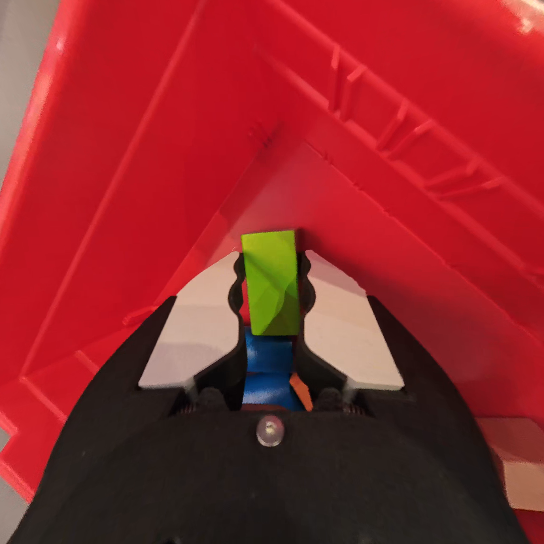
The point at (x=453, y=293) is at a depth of 13.4 centimeters.
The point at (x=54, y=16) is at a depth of 16.1 centimeters.
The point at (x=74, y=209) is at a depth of 8.2 centimeters.
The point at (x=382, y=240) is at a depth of 13.8 centimeters.
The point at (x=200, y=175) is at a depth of 11.9 centimeters.
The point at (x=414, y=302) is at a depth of 14.0 centimeters.
